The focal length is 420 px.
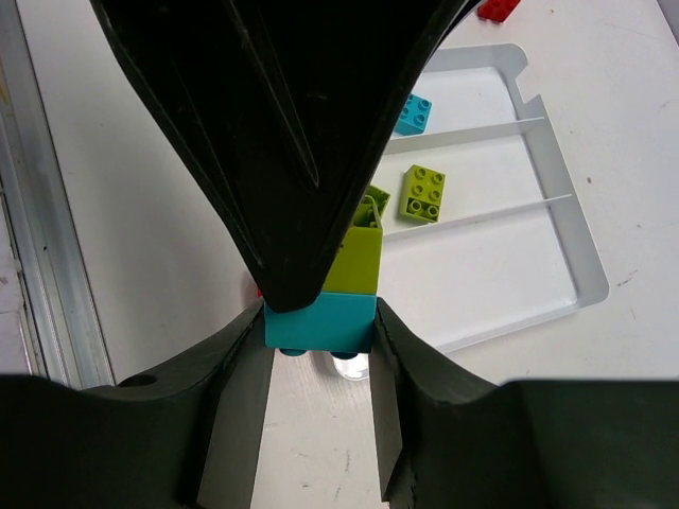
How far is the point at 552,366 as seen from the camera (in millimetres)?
381

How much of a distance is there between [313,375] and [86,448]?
0.295 metres

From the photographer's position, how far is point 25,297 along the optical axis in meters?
0.295

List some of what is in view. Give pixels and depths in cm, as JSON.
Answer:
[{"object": "tray", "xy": [499, 270], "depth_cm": 38.7}]

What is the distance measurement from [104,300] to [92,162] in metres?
0.110

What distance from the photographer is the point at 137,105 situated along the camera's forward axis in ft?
1.122

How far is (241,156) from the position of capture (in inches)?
3.73

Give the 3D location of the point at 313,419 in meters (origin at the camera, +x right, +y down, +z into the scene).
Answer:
(-0.021, 0.124, 0.324)

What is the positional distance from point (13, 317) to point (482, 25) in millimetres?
509

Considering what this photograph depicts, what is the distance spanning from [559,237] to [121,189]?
0.402m

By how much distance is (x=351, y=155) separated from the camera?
94 mm

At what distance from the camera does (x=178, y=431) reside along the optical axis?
60 mm

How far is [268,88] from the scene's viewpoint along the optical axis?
0.085 meters

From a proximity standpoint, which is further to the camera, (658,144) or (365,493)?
(658,144)

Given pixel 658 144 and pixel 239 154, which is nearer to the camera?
pixel 239 154

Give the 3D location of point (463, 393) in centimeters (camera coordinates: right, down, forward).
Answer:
(2.1, 2.2, 6.9)

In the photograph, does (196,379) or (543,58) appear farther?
(543,58)

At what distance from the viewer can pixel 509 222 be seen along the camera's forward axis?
0.400m
